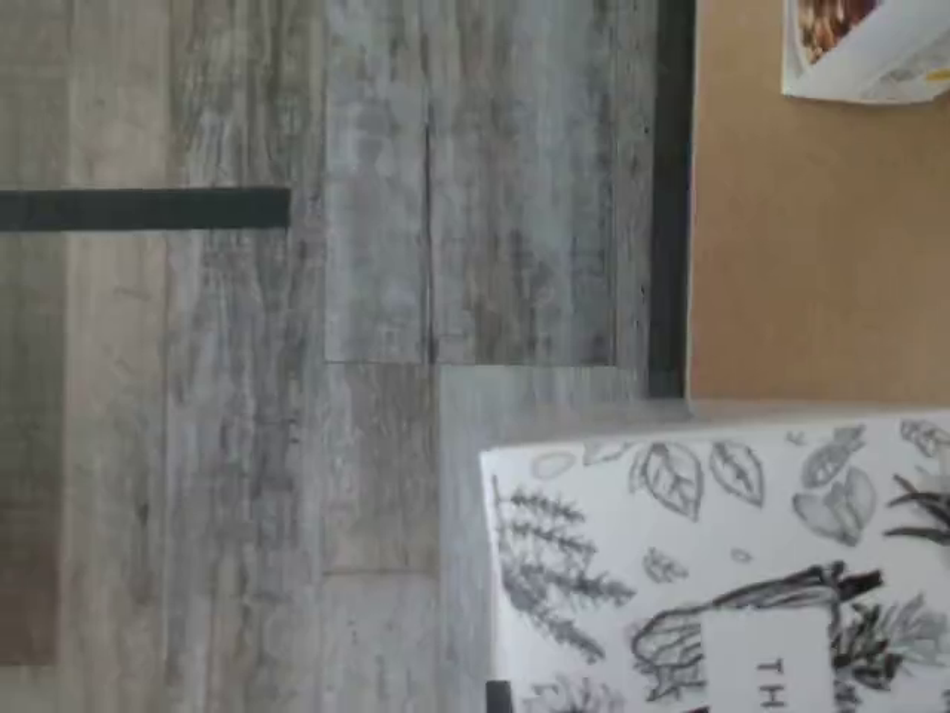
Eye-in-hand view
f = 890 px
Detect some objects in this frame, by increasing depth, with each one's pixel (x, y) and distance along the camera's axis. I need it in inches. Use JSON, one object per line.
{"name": "white food box", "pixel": [854, 51], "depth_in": 11.4}
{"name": "brown cardboard box", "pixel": [821, 232], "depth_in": 13.3}
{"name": "black tape strip", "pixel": [667, 382], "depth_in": 16.2}
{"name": "black tape strip", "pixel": [98, 210], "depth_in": 16.3}

